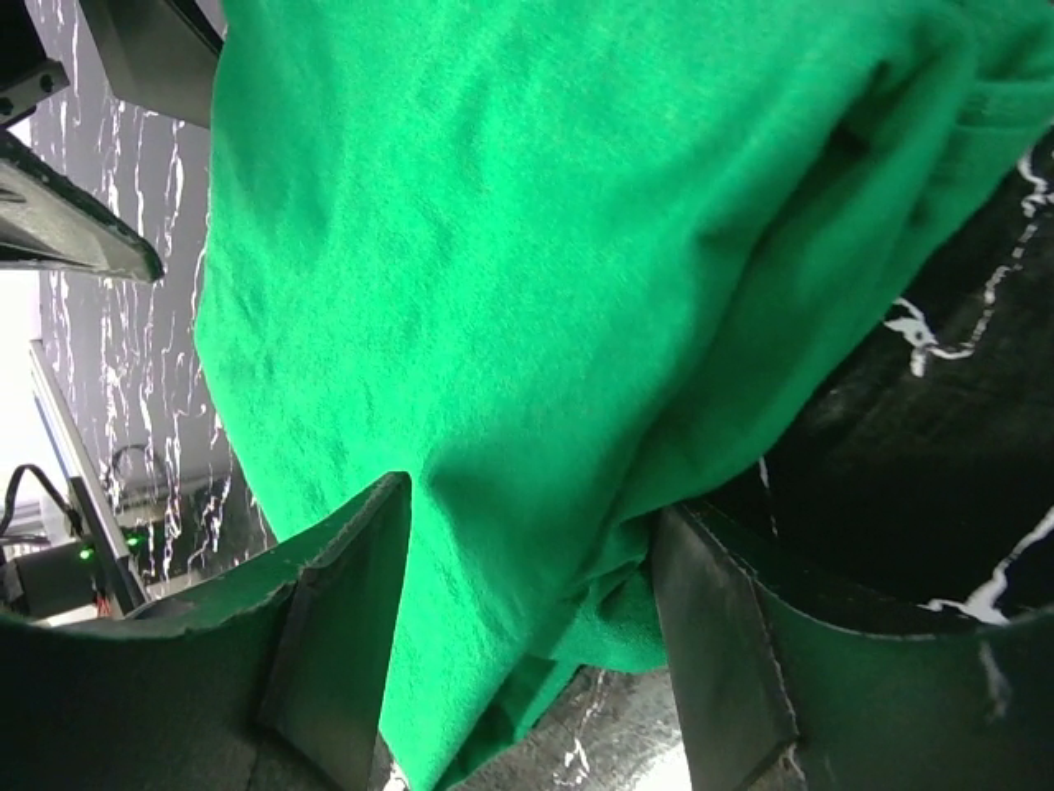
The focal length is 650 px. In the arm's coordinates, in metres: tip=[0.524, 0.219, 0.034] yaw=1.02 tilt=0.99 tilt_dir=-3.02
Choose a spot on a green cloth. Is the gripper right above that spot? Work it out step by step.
Green cloth: at (547, 254)
Spot straight below the gripper: (525, 486)
Offset right in the picture ~ 0.004 m
Offset up in the picture ~ 0.052 m
Picture right, in the arm's axes = (cos(yaw), sin(yaw)) = (cos(1.02), sin(1.02)) = (0.523, 0.852)
Picture up, in the arm's axes = (-sin(yaw), cos(yaw)) = (-0.852, 0.523)
Move = offset right * picture right + offset up * picture up = 0.004 * (0.523, 0.852) + 0.052 * (-0.852, 0.523) = (-0.042, 0.031) m
Goal = tip + move = (0.524, 0.219) + (-0.042, 0.031) = (0.482, 0.250) m
Length of the move = sqrt((-0.042)**2 + 0.031**2) = 0.052 m
Lined up (within 0.02 m)? 0.052 >= 0.02, so no
